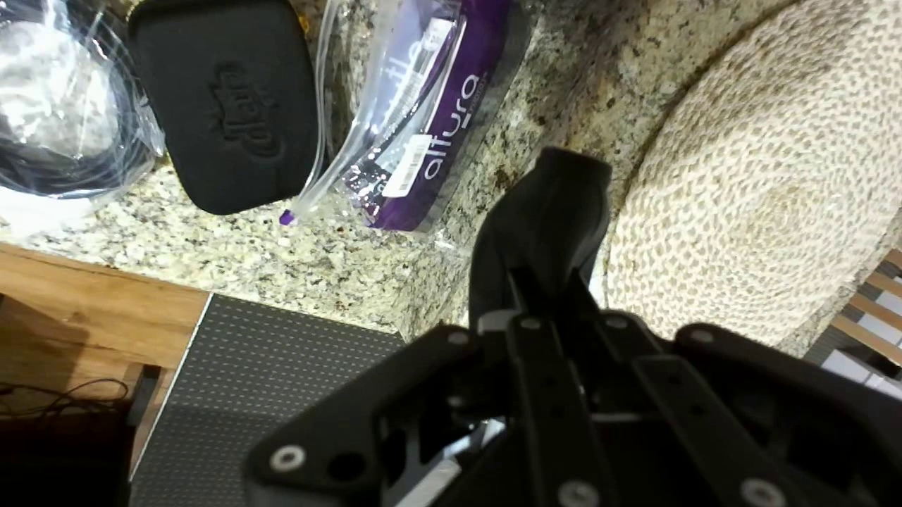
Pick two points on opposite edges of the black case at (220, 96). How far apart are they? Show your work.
True size ≈ 9.5 cm
Edge pixels: (156, 115), (312, 71)
Size in pixels = √((312 - 156)² + (115 - 71)²) = 162 px
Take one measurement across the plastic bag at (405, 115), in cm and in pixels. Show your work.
True size ≈ 8.4 cm
Edge pixels: (361, 95), (463, 143)
Size in pixels = √((463 - 361)² + (143 - 95)²) = 113 px
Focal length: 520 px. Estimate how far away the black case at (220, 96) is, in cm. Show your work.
Distance = focal length · true size / size in pixels = 520 · 9.5 / 162 = 30.5 cm
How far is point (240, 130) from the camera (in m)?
0.32
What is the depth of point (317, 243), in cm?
44.6
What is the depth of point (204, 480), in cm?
163.7
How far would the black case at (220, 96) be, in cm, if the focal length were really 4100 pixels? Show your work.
Distance = focal length · true size / size in pixels = 4100 · 9.5 / 162 = 240.4 cm
